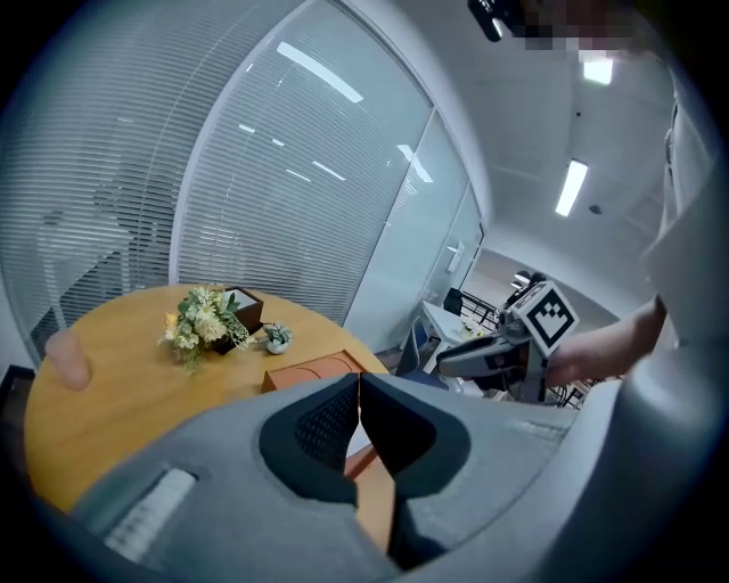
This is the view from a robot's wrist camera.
What's the straight distance from pixel [316, 333] over to pixel [482, 236]? Report lengths in millimeters.
About 3931 mm
Which one is farther, camera-wise: pixel [347, 347] or pixel [482, 236]?
Pixel [482, 236]
Is pixel [500, 289] at a shallower depth than pixel [464, 404]? (yes/no)
No
How distant is pixel [500, 289] from pixel [287, 195]? Report lengths in millimeters.
About 4909 mm
Is pixel [352, 366] at a shallower depth than pixel [316, 333]? (yes/no)
Yes
From this vantage point, how far off is pixel [287, 195]? Report lengths in millimeters.
About 688 mm
